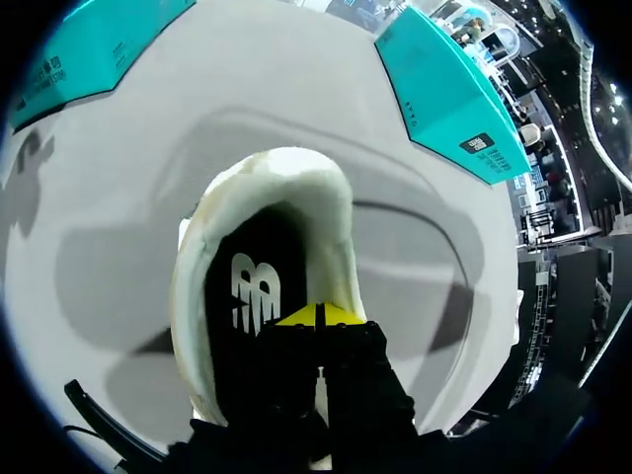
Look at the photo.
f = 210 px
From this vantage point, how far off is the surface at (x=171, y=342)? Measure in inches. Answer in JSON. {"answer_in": 4.5}
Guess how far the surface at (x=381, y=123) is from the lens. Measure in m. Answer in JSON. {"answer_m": 0.253}
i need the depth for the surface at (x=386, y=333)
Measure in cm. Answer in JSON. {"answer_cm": 19.7}
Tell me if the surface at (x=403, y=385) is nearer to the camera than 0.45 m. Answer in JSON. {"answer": true}
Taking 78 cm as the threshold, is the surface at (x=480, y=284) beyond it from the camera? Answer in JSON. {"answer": false}
